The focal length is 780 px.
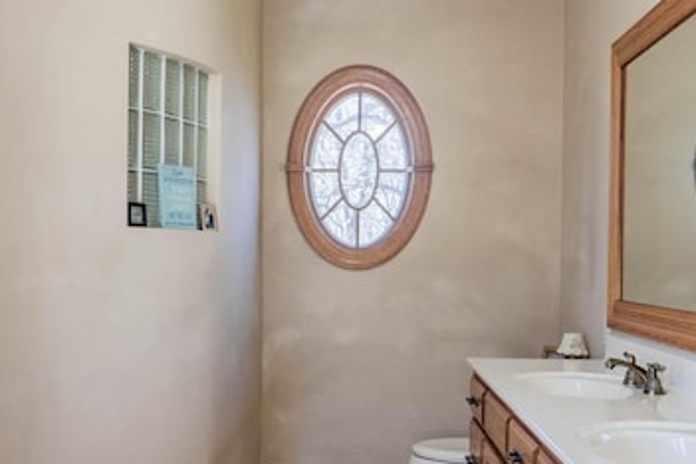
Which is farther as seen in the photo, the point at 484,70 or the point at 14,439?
the point at 484,70

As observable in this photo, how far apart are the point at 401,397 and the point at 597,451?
2.43 meters

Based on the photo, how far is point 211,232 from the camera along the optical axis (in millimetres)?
2988

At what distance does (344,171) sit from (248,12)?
93 cm

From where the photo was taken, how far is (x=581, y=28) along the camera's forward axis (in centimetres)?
374

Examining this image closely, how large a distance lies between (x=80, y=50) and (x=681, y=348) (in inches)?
77.1

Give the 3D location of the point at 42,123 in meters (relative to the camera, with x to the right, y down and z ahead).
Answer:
(-0.83, -0.29, 2.09)

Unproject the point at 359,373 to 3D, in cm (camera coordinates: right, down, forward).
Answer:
(6, 74, 405)

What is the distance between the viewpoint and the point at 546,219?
13.3ft

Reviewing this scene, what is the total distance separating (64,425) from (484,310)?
2432mm

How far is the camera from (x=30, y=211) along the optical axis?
2.03 meters

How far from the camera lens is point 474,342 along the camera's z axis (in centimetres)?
404

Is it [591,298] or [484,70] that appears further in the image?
[484,70]

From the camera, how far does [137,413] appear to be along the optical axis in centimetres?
246

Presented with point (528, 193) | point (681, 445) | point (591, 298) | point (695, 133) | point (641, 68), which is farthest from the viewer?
point (528, 193)

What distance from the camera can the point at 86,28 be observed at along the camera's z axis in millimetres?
2286

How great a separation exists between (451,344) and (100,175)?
2261mm

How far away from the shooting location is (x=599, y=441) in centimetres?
178

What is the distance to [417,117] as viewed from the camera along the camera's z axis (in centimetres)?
409

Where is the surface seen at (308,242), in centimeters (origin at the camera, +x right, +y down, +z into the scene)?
(-21, 6, 407)

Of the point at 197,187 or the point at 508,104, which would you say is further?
the point at 508,104

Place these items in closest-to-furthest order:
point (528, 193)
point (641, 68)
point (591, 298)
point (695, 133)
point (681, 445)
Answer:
point (681, 445)
point (695, 133)
point (641, 68)
point (591, 298)
point (528, 193)

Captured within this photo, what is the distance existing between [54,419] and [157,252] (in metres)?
0.69
